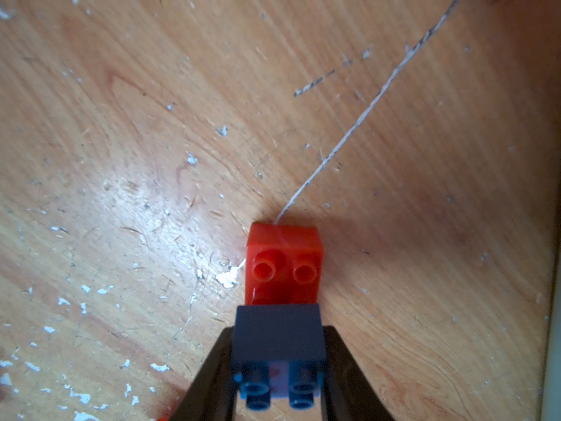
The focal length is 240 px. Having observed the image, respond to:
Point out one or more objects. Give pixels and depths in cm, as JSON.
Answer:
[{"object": "blue lego brick", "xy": [279, 339], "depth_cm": 7.5}, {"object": "red brick", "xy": [284, 266], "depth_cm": 9.4}]

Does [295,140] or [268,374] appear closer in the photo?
[268,374]

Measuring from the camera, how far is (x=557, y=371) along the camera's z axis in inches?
5.09

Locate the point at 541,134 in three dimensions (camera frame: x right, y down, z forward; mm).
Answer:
(108, -29, 97)

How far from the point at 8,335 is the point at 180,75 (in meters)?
0.174

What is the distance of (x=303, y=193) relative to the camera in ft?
0.350

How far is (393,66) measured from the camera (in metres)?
0.089

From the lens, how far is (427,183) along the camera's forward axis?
4.13 inches

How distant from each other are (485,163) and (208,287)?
0.141 metres

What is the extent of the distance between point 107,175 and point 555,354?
24.0 cm

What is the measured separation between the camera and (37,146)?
0.329 feet

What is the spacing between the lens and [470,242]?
4.53 inches

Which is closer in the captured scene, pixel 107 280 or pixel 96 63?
pixel 96 63

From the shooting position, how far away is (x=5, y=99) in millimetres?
94

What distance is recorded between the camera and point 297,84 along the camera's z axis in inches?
3.59

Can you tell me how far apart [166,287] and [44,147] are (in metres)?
0.080

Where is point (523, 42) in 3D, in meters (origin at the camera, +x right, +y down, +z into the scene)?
(0.089, -0.058, 0.086)

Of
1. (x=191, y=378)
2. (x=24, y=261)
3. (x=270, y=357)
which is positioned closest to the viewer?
(x=270, y=357)
